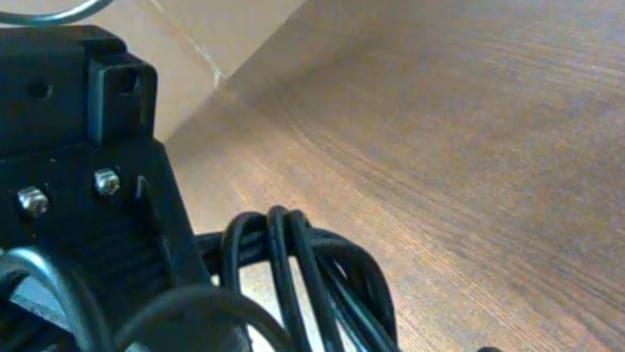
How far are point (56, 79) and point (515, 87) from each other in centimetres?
42.5

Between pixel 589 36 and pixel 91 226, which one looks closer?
pixel 91 226

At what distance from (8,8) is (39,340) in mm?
825

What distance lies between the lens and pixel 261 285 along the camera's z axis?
50.8cm

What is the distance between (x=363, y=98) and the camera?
0.622 meters

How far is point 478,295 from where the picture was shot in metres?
0.364

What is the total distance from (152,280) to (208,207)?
0.555 meters

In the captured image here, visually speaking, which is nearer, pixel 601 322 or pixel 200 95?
pixel 601 322

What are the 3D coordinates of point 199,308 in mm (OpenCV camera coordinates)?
(-28, 32, 125)

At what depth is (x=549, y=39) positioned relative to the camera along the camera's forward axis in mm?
494

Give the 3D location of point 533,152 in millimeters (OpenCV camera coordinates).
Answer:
(173, -18, 418)

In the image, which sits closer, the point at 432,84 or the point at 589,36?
the point at 589,36

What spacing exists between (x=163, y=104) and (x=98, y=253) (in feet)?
2.720

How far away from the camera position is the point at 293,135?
2.188 ft

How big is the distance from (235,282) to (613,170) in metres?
0.316

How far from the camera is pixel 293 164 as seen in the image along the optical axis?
62.3cm

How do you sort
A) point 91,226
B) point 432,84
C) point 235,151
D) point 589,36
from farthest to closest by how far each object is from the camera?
1. point 235,151
2. point 432,84
3. point 589,36
4. point 91,226

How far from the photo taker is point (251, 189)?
2.114ft

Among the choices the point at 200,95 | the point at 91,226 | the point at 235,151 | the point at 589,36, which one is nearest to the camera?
the point at 91,226

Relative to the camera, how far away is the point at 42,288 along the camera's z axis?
0.367ft

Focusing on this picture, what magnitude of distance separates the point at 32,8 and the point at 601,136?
0.796 metres

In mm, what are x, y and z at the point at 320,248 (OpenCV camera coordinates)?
(2, 24, 170)

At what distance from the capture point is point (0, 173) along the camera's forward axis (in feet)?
0.426
